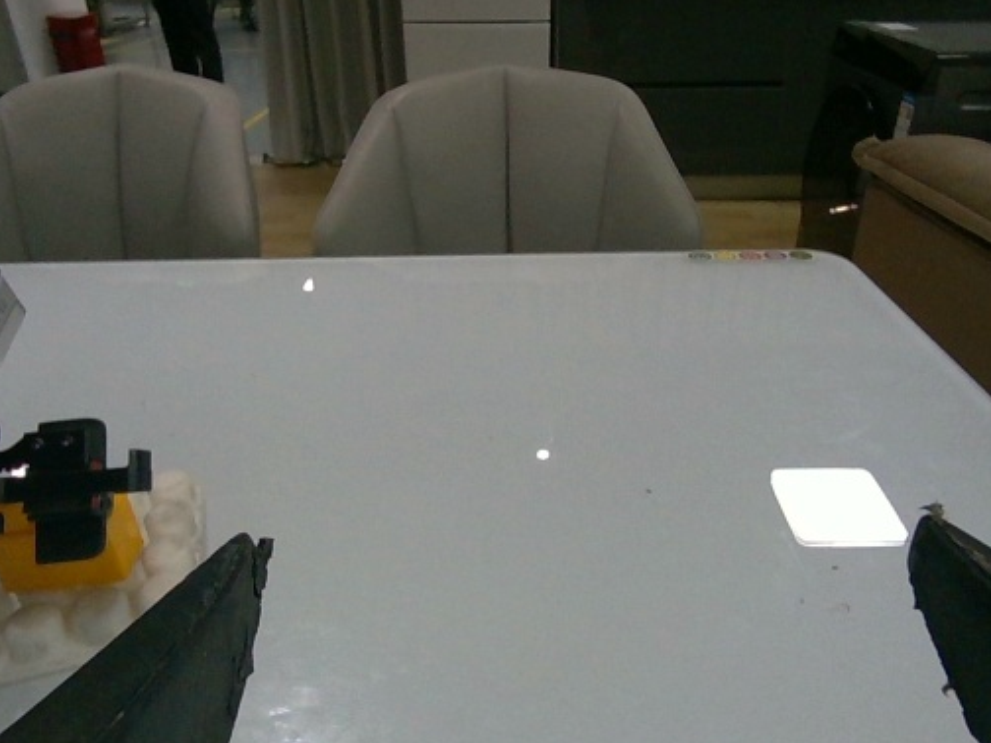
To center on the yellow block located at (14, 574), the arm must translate left.
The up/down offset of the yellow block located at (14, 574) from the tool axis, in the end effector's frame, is 21 centimetres down.
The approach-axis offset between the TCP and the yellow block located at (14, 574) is 21 centimetres.
